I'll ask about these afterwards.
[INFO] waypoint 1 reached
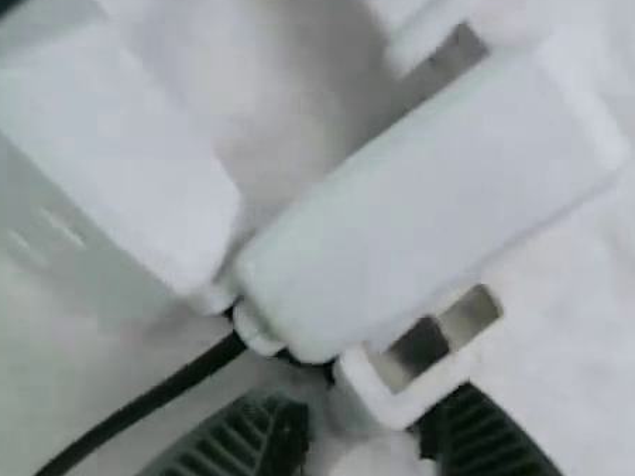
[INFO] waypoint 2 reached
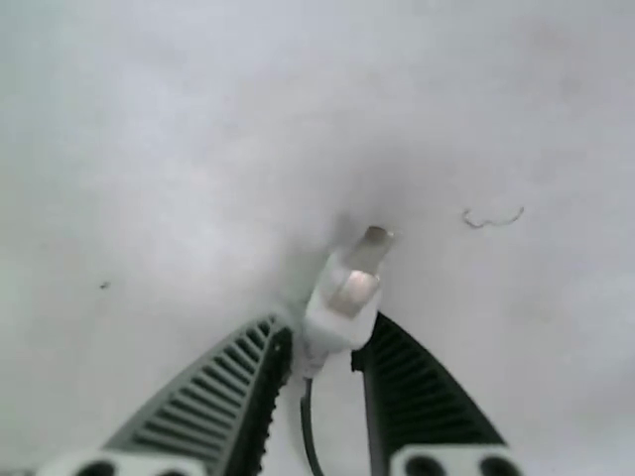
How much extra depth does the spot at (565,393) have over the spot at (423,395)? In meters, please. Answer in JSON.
{"result_m": 0.067}
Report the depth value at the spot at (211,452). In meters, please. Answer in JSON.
{"result_m": 0.085}
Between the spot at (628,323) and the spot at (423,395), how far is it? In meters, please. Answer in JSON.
{"result_m": 0.090}
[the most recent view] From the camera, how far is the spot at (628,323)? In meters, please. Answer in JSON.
{"result_m": 0.143}
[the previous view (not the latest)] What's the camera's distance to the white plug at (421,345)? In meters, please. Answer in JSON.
{"result_m": 0.111}
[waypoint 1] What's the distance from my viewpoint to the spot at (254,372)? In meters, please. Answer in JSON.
{"result_m": 0.124}
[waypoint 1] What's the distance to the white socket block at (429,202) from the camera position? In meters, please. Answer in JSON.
{"result_m": 0.095}
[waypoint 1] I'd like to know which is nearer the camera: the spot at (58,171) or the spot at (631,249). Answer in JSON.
{"result": "spot at (58,171)"}
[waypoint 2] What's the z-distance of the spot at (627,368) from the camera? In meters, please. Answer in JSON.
{"result_m": 0.156}
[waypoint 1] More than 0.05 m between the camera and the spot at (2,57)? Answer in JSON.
{"result": true}
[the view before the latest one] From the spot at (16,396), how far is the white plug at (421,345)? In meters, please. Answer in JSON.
{"result_m": 0.078}
